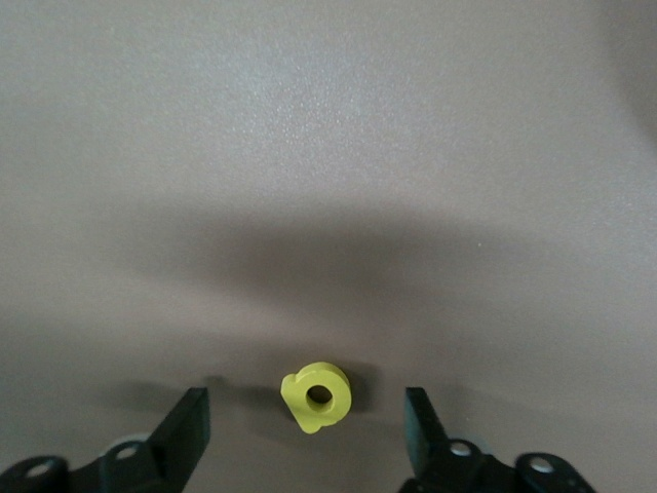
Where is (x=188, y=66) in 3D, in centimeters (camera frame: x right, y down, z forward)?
(-5.2, -6.7, 14.2)

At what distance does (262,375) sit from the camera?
164 millimetres

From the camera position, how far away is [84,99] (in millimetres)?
144

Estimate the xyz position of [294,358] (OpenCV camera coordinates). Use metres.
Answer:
(-0.015, 0.044, 0.163)

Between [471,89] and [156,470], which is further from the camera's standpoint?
[471,89]

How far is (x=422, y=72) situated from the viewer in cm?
14.3

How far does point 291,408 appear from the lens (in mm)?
159

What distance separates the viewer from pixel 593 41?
5.58 inches

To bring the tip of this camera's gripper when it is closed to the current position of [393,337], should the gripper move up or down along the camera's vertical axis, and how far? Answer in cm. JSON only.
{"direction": "up", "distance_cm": 2.7}

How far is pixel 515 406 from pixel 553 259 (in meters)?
0.064

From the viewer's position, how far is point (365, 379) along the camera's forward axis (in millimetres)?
164

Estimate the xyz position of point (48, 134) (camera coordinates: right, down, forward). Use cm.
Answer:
(-10.5, -4.3, 14.6)

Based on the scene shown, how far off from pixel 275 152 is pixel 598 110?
0.121 metres

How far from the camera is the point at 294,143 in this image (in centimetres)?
14.7

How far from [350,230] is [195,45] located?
0.087m

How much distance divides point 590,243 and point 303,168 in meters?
0.116

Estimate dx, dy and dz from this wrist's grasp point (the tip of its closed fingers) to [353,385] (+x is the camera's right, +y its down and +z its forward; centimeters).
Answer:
(1.9, -0.6, 0.1)

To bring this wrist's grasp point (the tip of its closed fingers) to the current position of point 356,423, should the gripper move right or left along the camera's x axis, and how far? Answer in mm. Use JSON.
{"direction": "right", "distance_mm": 21}

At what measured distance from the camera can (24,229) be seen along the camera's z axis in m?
0.152

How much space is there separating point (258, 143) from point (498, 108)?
0.294ft

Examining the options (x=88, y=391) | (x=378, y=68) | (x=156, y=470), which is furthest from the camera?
(x=88, y=391)

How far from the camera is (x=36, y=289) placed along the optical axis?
15.6 cm

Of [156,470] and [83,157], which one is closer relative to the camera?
[156,470]

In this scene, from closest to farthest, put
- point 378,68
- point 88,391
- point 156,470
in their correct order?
point 156,470 → point 378,68 → point 88,391

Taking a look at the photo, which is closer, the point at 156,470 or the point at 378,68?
the point at 156,470

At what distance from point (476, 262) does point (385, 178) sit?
0.160 feet

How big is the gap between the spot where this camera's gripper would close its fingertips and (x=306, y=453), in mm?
26
